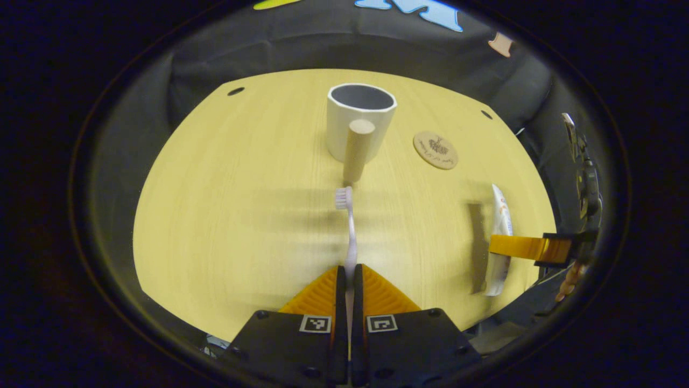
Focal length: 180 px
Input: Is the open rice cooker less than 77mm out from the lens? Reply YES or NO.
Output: I can't find the open rice cooker in this picture.
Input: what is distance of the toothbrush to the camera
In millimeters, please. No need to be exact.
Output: 146mm
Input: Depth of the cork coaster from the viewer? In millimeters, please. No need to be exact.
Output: 269mm
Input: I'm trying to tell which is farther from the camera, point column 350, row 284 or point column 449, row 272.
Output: point column 449, row 272
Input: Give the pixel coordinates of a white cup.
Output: column 359, row 121
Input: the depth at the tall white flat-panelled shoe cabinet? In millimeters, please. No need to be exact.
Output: I'd need a view that shows the tall white flat-panelled shoe cabinet, and this one doesn't.
